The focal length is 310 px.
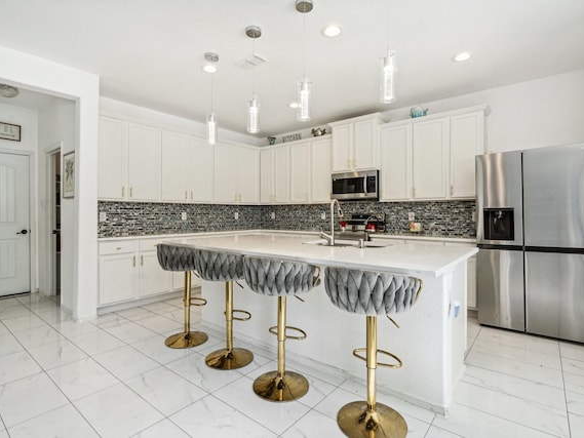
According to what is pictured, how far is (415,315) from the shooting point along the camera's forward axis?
1860mm

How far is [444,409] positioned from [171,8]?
124 inches

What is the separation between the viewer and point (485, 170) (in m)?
3.16

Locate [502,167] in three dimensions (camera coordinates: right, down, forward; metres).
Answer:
(2.07, -0.50, 3.06)

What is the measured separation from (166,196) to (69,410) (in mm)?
2905

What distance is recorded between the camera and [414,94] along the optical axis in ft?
12.6

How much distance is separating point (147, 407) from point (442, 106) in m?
4.38

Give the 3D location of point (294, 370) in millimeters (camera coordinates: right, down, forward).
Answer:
(16, 1108, 2279)

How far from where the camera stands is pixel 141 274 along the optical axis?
3902 millimetres

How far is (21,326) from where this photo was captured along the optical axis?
3.18 meters

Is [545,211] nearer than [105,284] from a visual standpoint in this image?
Yes

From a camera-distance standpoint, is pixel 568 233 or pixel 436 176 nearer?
pixel 568 233

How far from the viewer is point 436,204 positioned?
13.2ft

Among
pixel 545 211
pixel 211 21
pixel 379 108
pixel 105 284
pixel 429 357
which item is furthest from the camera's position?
pixel 379 108

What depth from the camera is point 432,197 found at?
383 cm

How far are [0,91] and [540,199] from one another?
5.99 metres

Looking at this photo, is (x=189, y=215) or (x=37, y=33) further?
(x=189, y=215)

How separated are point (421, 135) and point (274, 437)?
3.58m

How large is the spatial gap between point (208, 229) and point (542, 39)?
4591mm

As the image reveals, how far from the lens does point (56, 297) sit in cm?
426

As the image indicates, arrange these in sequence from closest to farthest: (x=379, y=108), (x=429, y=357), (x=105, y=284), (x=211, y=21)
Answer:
(x=429, y=357) → (x=211, y=21) → (x=105, y=284) → (x=379, y=108)

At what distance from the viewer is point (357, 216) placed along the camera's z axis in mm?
4624

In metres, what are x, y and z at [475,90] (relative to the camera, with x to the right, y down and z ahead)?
(2.21, -1.54, 3.75)
